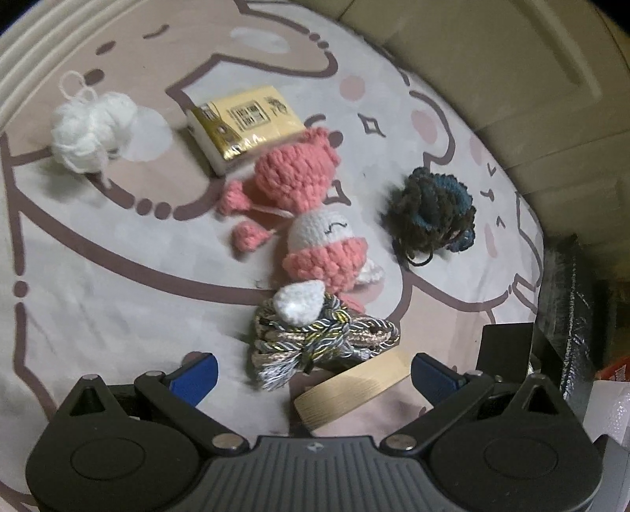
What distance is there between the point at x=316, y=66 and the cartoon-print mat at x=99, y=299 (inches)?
11.6 inches
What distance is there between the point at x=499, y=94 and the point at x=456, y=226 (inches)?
9.5 inches
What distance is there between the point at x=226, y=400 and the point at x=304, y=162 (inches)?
6.4 inches
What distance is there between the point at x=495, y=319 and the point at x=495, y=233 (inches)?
4.8 inches
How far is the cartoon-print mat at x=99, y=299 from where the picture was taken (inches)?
6.0 inches
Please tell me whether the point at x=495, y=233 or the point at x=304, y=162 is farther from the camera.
The point at x=495, y=233
